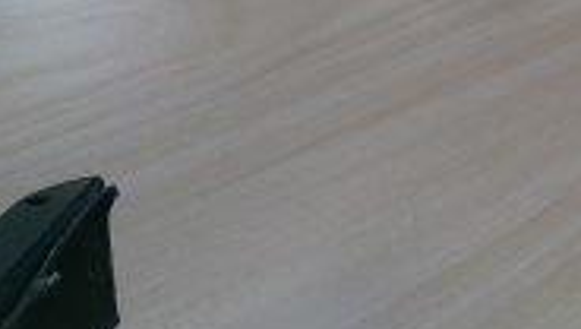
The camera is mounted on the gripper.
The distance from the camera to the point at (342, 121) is 187 mm.
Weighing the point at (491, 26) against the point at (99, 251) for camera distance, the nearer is the point at (99, 251).
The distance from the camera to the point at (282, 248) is 157 mm.
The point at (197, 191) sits 162 mm from the camera.
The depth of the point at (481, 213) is 176 mm.
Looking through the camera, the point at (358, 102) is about 193 mm away.
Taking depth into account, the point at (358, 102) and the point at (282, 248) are 55 mm apart.
